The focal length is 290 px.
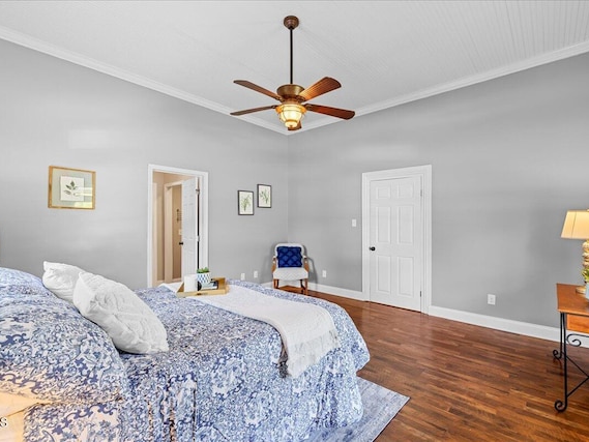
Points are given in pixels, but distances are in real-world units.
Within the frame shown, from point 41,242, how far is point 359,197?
13.1ft

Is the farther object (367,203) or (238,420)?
(367,203)

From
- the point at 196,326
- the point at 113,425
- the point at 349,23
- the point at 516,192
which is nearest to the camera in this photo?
the point at 113,425

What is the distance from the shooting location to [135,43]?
3009mm

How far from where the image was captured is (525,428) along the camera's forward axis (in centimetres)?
183

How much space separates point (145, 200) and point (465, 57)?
407 cm

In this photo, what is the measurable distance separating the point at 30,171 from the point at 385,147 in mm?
4247

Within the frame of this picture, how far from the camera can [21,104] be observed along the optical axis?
2912 mm

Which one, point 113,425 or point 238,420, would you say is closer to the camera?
point 113,425

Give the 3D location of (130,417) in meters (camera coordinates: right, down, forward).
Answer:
(-0.61, 0.74, 1.14)

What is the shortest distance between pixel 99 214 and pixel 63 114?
109 centimetres

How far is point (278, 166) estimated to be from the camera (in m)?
5.54

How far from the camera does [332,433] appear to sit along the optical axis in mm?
1860

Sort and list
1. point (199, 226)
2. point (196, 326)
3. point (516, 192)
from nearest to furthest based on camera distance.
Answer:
1. point (196, 326)
2. point (516, 192)
3. point (199, 226)

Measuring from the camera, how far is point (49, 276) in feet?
6.42

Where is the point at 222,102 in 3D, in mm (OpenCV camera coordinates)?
(-1067, -1755, 4423)

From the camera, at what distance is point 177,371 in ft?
4.21

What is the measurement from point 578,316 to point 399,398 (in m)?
1.38

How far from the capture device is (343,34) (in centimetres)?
279

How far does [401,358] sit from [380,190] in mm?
2488

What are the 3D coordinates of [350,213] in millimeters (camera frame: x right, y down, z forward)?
(933, -121, 4841)

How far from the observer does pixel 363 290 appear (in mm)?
4632
